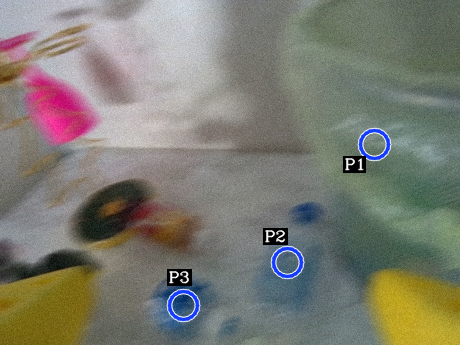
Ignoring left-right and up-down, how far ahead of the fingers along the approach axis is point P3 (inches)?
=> Estimated 6 inches.
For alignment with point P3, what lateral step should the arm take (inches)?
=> Just about 2 inches to the left.
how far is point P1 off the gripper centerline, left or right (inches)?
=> About 3 inches to the right, I think.
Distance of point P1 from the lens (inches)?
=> 6 inches or so.
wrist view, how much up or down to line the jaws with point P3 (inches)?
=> Go 8 inches down.
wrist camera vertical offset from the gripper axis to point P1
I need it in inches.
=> Roughly 1 inch up.
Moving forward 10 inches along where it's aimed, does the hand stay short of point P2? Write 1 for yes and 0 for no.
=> 0
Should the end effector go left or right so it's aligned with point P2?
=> Right.
